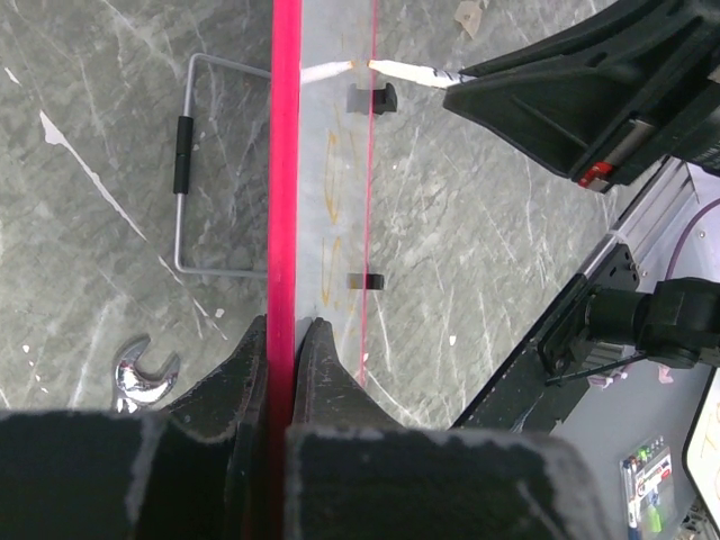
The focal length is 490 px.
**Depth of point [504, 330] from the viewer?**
54.1 cm

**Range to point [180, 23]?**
32.5 cm

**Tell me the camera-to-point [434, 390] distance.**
48.8 cm

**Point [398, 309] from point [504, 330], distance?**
15.0 cm

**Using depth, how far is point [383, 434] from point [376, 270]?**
40.3 cm

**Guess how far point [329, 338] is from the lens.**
12.5 cm

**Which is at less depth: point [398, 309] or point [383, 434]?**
point [383, 434]

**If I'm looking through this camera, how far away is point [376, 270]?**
43.7 cm

